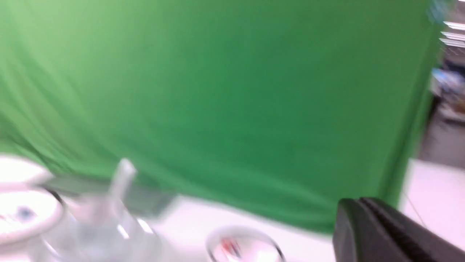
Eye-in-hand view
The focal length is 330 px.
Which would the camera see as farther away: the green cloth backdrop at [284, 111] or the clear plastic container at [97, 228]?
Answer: green cloth backdrop
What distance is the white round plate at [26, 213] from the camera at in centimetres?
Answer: 59.4
